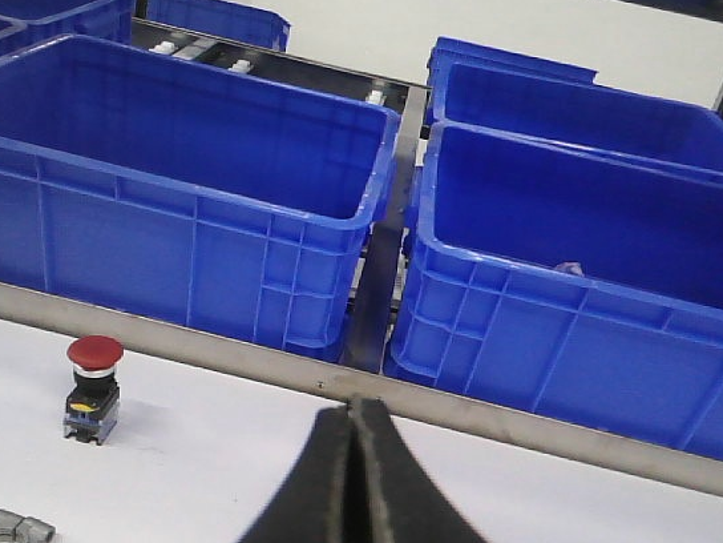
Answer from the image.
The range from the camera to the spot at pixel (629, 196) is 79.3 cm.
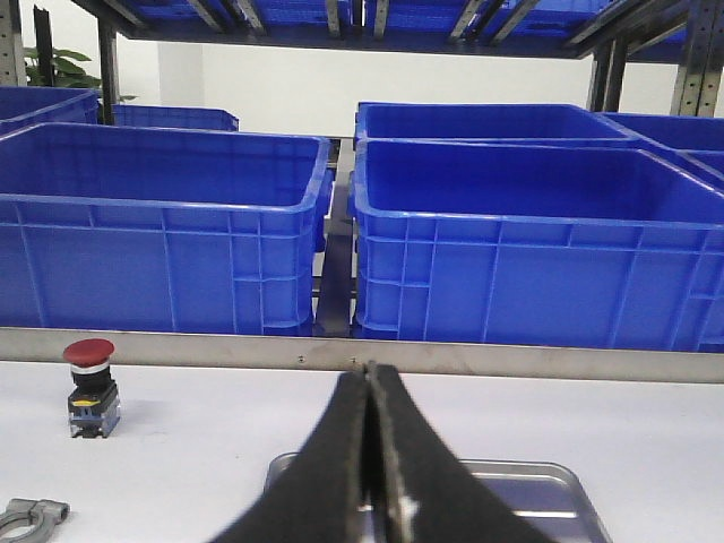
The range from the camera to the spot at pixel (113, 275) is 57.1 cm.
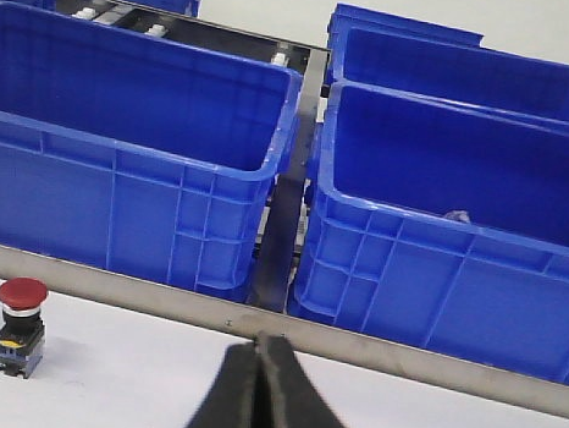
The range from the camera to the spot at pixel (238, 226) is 56.3 cm.
